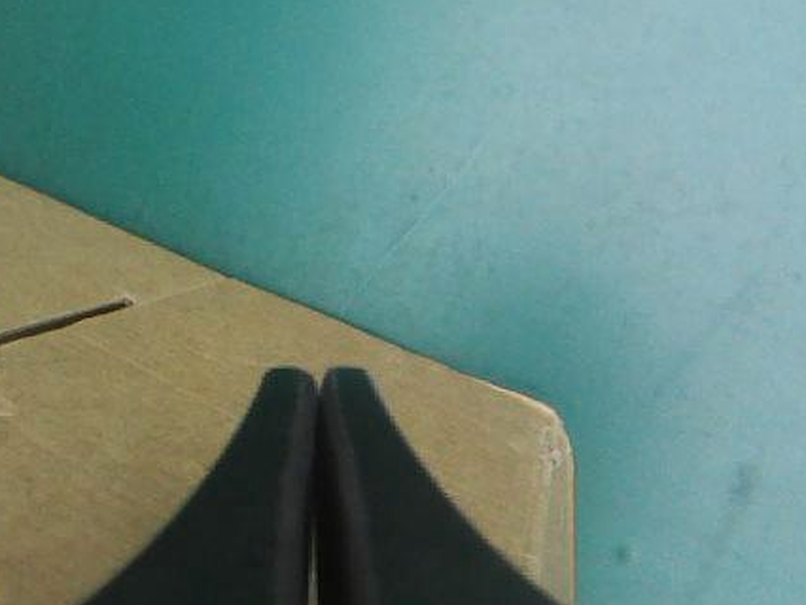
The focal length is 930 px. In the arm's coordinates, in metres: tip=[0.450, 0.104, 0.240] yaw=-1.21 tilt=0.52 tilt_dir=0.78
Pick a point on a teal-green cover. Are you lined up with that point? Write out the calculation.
Teal-green cover: at (521, 74)
Where the gripper would land: (428, 361)
Gap right in the image ≈ 0.027 m
Gap up in the image ≈ 0.085 m
Image right, in the arm's axes = (cos(yaw), sin(yaw)) = (cos(-1.21), sin(-1.21)) = (0.353, -0.936)
Image up, in the arm's axes = (-sin(yaw), cos(yaw)) = (0.936, 0.353)
Move = gap right * image right + gap up * image up = 0.027 * (0.353, -0.936) + 0.085 * (0.936, 0.353) = (0.089, 0.005) m
New position = tip + move = (0.450, 0.104) + (0.089, 0.005) = (0.539, 0.109) m
Distance to move = sqrt(0.089^2 + 0.005^2) = 0.089 m
Lined up (within 0.02 m)? 0.089 >= 0.02, so no
